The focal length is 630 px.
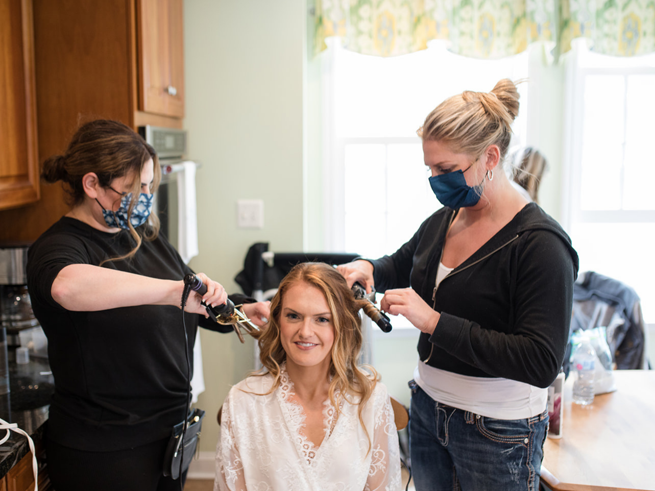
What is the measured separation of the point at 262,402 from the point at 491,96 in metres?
0.91

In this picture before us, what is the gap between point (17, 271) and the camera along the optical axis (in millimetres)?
2083

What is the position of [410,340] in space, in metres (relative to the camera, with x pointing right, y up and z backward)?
(0.44, -0.50, -3.34)

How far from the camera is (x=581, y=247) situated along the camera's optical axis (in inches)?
134

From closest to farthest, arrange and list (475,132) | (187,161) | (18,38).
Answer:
(475,132)
(18,38)
(187,161)

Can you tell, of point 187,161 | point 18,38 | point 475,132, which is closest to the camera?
point 475,132

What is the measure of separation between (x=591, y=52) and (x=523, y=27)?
0.43 meters

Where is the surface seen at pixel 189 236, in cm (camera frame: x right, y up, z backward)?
(-60, 4, -269)

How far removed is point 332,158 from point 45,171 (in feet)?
5.98

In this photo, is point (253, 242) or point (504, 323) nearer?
point (504, 323)

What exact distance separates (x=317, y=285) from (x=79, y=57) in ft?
4.30

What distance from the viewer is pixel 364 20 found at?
9.93 ft

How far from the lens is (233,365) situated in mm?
3033

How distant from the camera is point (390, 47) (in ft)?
9.96

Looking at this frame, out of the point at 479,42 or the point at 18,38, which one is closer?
the point at 18,38

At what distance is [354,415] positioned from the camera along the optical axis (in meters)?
1.53

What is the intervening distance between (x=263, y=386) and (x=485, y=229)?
671 millimetres

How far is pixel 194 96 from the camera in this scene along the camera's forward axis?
2.88 m

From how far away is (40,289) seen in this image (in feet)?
4.33

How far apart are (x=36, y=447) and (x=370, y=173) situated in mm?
2206

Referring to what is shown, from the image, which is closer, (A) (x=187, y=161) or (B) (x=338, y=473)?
(B) (x=338, y=473)

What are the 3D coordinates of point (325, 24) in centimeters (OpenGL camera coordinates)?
(-1, 105, -299)

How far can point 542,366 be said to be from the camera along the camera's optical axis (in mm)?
1314
